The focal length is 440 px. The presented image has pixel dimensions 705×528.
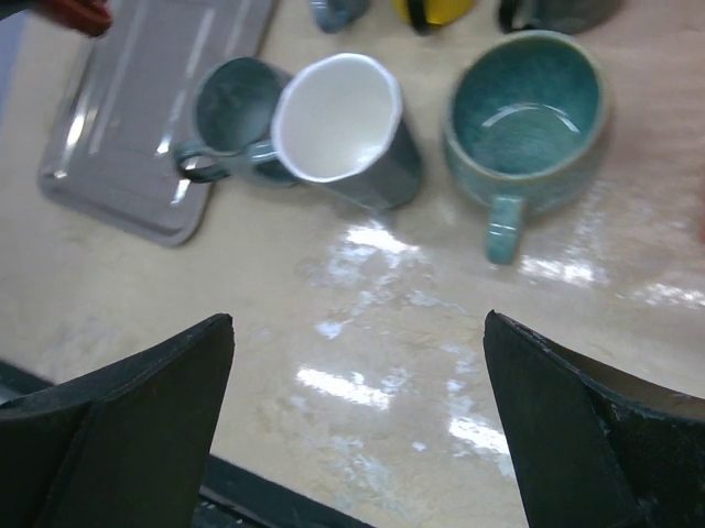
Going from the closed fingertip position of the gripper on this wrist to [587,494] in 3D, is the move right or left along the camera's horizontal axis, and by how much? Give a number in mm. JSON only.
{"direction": "right", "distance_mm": 44}

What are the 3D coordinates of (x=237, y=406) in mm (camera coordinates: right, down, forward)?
(-113, 124, 394)

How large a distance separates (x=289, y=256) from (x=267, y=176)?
95 mm

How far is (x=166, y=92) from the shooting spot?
1.547 ft

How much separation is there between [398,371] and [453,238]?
11.4 centimetres

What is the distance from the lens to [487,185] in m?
0.262

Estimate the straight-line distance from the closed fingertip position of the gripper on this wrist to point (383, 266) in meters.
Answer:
0.211

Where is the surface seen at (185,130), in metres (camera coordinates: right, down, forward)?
(-0.185, -0.148, 0.455)

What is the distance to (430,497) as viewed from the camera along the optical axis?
32.4 cm

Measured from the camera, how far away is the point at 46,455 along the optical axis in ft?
0.203

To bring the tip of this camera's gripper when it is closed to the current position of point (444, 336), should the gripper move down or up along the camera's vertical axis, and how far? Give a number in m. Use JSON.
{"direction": "down", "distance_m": 0.033}

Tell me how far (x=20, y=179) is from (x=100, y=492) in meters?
0.635

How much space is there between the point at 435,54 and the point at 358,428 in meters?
0.318

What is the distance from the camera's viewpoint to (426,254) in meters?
0.347

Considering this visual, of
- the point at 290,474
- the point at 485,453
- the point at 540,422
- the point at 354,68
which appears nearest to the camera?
the point at 540,422

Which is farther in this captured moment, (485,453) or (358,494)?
(358,494)

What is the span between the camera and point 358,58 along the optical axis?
0.856 ft

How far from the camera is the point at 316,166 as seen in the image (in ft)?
0.928

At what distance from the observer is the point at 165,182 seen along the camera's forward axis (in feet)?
1.495

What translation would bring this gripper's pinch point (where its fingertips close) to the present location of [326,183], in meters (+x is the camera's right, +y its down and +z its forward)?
(-0.019, -0.070, 0.109)

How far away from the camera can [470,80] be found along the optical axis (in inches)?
10.85

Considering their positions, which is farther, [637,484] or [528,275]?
[528,275]

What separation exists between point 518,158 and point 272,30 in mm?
280

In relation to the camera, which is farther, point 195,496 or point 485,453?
point 485,453

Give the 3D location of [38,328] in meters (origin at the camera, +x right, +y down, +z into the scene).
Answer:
(-0.380, 0.068, 0.504)

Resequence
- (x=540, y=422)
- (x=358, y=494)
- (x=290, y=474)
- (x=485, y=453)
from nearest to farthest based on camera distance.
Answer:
(x=540, y=422)
(x=485, y=453)
(x=358, y=494)
(x=290, y=474)

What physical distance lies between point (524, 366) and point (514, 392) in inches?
0.42
